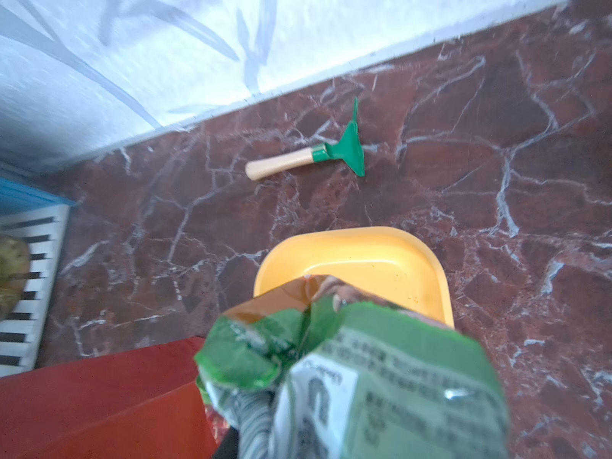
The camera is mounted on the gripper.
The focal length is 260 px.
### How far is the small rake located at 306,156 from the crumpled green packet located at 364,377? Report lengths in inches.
11.2 in

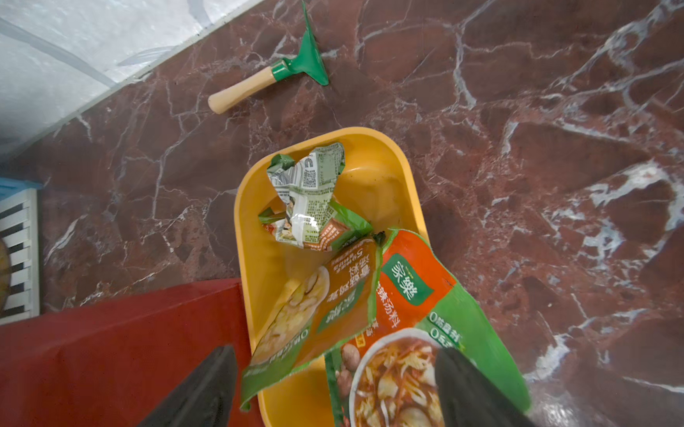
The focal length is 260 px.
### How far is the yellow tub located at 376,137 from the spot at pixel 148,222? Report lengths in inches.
13.5 in

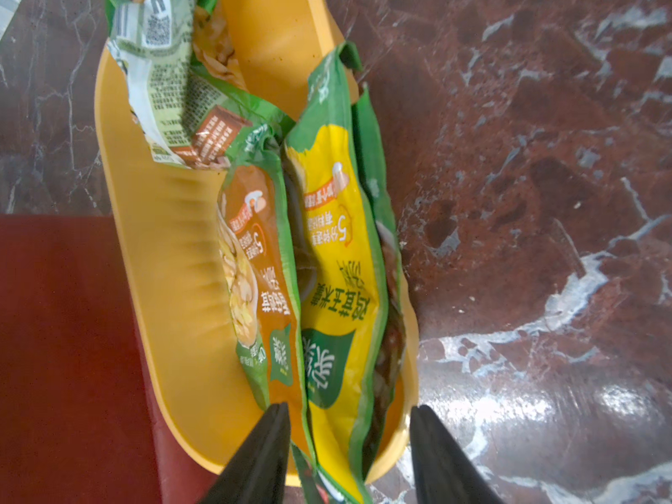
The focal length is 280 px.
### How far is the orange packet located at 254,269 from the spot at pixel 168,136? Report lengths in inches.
2.9 in

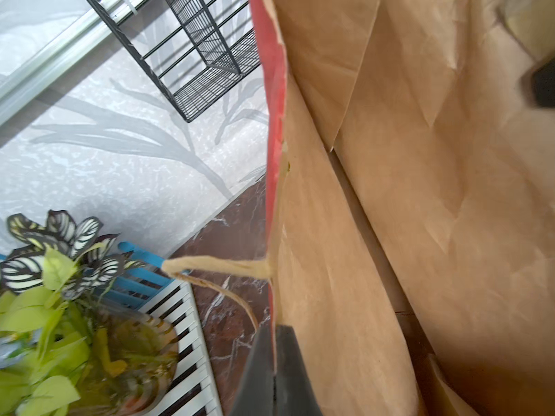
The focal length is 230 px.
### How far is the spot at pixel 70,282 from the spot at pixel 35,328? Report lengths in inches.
2.2 in

